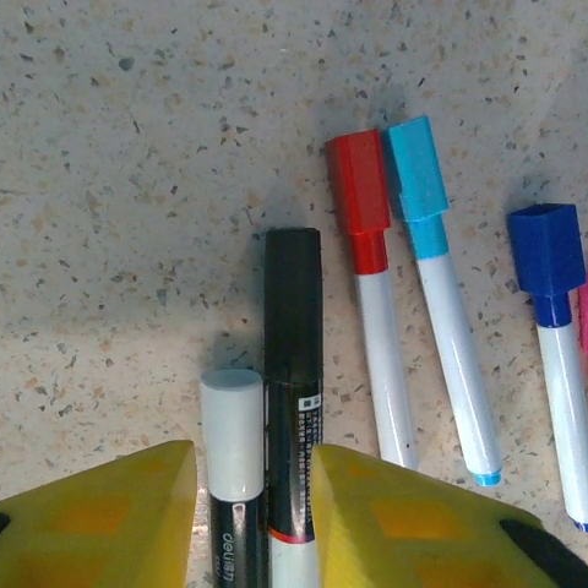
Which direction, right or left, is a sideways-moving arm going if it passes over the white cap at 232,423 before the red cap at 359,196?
right

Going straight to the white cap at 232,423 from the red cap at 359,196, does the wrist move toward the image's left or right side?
left

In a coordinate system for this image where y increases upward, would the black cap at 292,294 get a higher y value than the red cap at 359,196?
no

